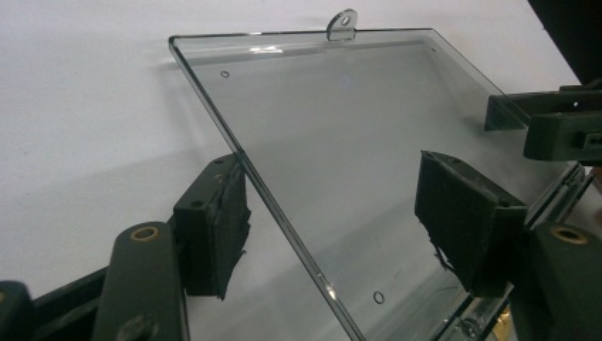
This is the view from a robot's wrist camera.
Q: How much distance separates the camera from the lid at column 341, row 107? (Unit: cm)
A: Approximately 16 cm.
Q: How much distance separates the camera from the spot at column 171, row 134? (Unit: cm)
A: Approximately 11 cm.
Q: How much distance separates the camera from the spot at column 102, row 191? (Unit: cm)
A: Approximately 9 cm.
Q: How much distance separates the camera from the spot at column 560, row 130? (Unit: cm)
A: Approximately 15 cm.
